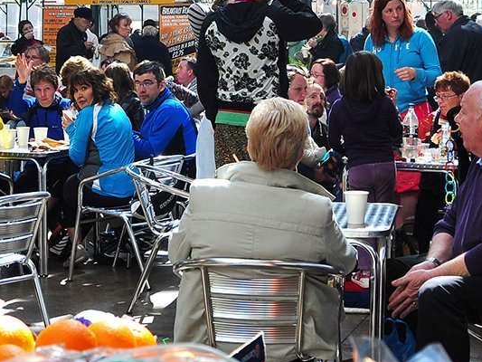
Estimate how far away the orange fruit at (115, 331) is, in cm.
171.9
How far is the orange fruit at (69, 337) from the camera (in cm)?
171.7
